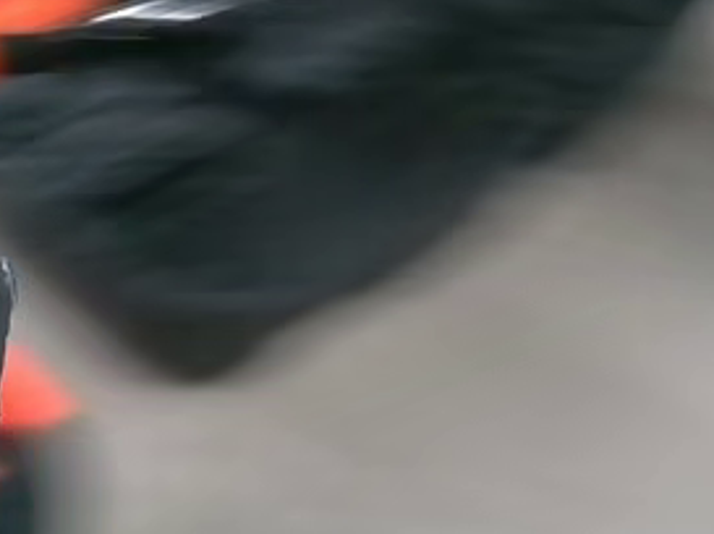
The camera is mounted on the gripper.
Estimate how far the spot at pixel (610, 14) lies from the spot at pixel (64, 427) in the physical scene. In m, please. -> roughly 0.203 metres
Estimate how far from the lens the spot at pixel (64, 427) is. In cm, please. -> Maybe 18.0 centimetres.
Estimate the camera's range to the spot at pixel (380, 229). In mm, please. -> The camera is 222 millimetres from the spot at pixel (380, 229).
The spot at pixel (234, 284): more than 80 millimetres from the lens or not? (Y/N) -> Y
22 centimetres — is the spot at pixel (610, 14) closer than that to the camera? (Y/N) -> N
